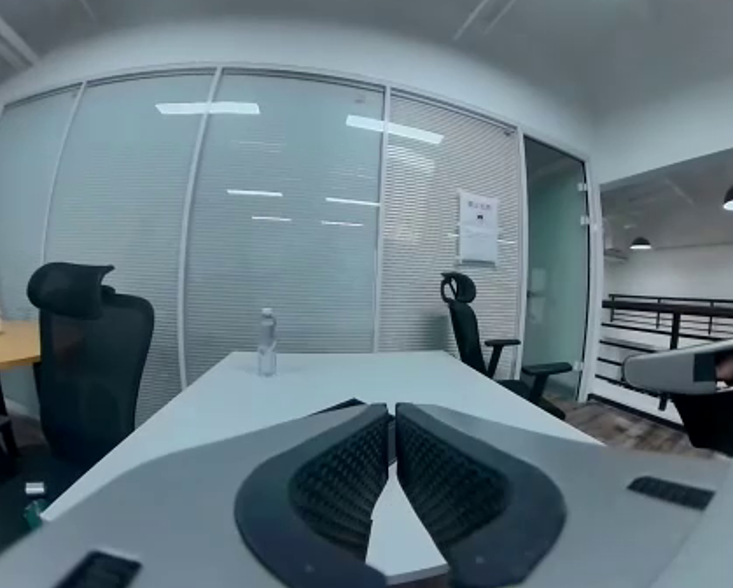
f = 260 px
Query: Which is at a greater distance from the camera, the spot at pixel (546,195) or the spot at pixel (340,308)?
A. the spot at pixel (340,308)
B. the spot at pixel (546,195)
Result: B
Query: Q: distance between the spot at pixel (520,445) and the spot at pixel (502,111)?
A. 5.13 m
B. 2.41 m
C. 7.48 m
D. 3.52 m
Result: B
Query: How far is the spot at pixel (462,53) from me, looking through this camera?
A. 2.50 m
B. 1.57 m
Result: B
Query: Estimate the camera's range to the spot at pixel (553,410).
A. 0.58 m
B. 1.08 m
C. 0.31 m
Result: B
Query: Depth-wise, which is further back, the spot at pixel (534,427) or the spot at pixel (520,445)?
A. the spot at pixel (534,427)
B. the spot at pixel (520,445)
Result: A
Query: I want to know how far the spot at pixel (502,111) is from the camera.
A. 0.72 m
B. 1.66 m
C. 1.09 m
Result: B
